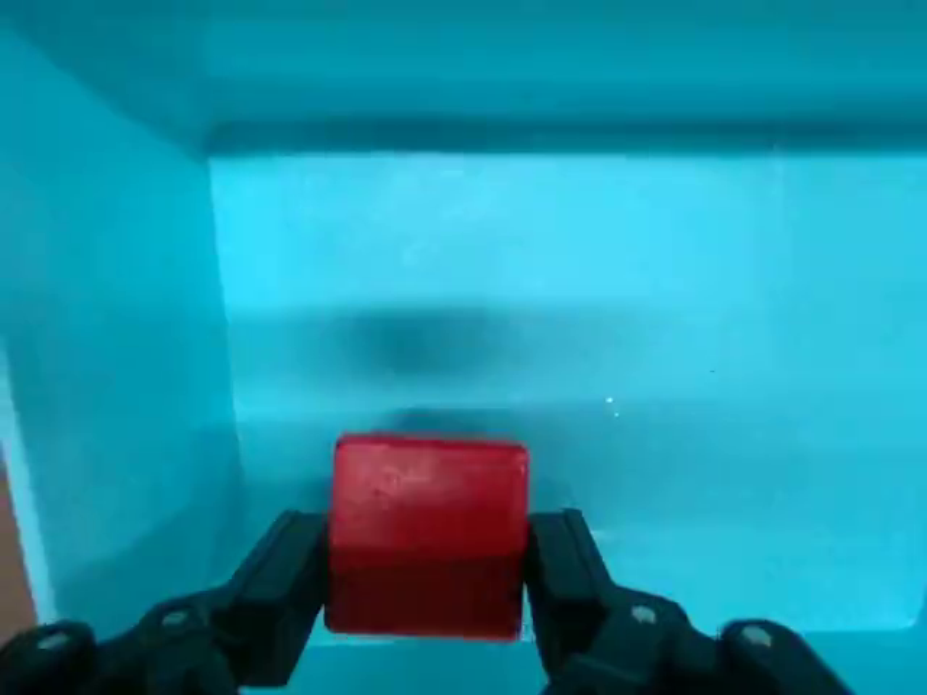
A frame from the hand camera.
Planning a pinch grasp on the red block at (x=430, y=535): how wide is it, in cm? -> 4.5
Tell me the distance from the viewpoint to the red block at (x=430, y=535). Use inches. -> 4.9
